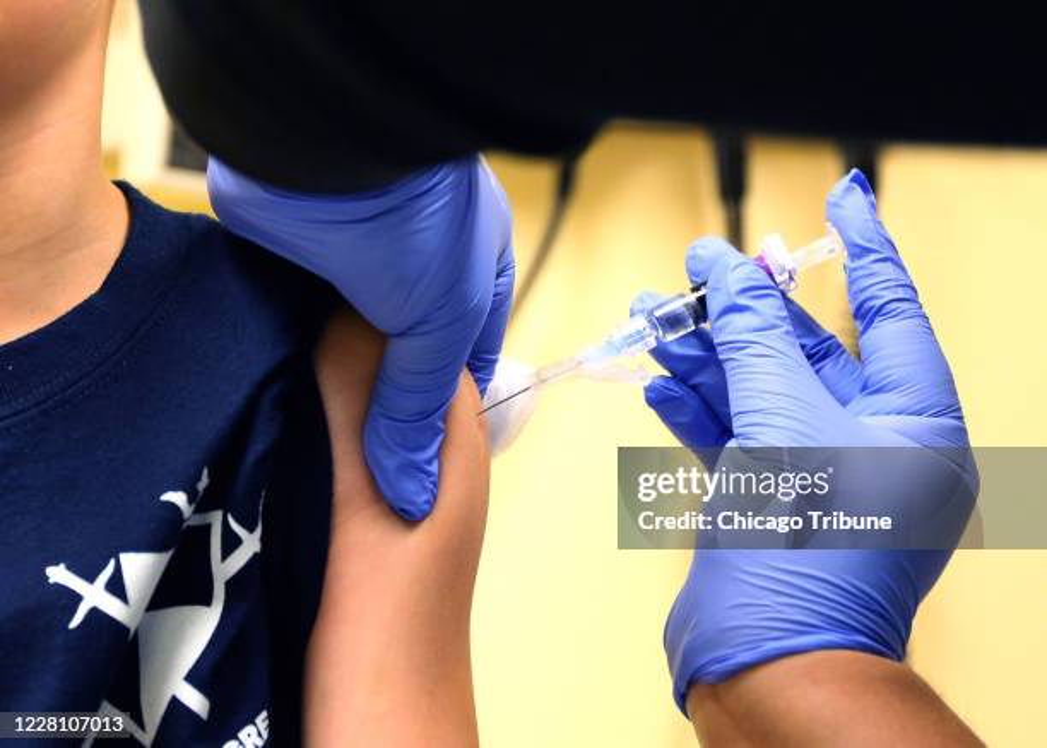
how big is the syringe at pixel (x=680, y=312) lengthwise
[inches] Roughly 4.9in.
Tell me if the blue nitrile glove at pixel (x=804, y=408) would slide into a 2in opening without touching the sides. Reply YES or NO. NO.
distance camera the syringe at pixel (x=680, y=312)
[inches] Roughly 24.0in.
